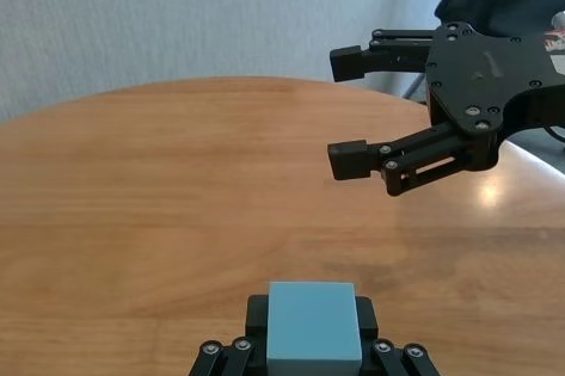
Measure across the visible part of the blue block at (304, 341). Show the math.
Actual size ~ 2.8 cm
Endpoints: (268, 341), (360, 341)
Apparent size = 360 - 268 = 92 px
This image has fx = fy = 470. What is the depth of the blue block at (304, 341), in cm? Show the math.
Distance = focal length * actual size / apparent size = 470 * 2.8 / 92 = 14.3 cm
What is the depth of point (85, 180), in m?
0.369
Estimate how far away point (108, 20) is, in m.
0.525
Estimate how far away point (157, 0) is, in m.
0.581
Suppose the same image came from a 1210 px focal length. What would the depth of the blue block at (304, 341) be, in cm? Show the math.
Distance = focal length * actual size / apparent size = 1210 * 2.8 / 92 = 36.8 cm
